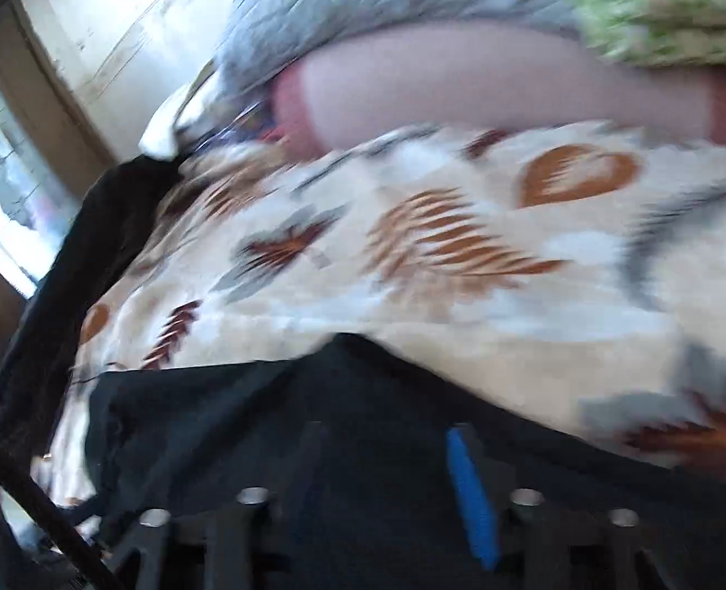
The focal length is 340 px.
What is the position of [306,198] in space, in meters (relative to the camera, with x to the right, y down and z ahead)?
(-0.070, -0.118, 0.401)

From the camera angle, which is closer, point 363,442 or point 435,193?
point 363,442

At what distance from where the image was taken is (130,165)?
0.582 metres

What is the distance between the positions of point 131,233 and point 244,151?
0.897 ft

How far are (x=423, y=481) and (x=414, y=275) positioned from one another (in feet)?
0.486

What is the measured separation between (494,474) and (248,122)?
660 mm

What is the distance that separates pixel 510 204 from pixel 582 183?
0.265ft

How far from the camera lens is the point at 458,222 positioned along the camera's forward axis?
0.269 m

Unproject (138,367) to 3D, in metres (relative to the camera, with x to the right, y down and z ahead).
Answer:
(-0.257, 0.073, 0.319)

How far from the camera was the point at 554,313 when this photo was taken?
0.185m

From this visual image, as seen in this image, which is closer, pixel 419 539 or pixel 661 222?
pixel 419 539

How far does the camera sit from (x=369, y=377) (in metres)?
0.194

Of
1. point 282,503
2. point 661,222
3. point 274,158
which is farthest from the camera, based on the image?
point 274,158

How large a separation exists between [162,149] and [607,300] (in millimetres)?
813

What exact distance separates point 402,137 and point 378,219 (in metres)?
0.183

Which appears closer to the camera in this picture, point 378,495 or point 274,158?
point 378,495

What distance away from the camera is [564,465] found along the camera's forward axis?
0.127 meters

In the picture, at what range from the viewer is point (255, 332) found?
277 millimetres

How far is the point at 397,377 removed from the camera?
7.46 inches

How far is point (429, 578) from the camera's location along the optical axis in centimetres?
10.4

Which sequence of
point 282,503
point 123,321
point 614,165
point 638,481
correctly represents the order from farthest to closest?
point 123,321, point 614,165, point 638,481, point 282,503

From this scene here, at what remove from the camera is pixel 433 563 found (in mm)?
110

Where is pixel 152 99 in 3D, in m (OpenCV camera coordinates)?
(-0.707, -0.683, 0.839)
